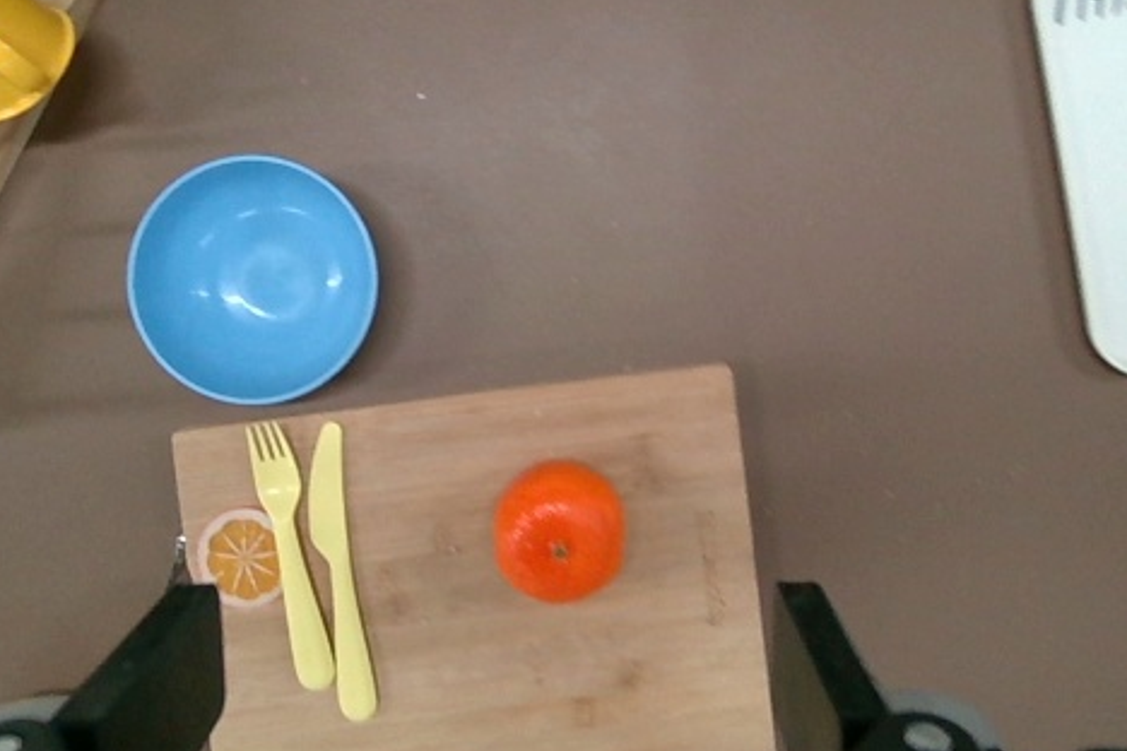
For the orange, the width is 69 mm.
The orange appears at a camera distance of 486 mm.
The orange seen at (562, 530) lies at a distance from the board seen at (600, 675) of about 120 mm.
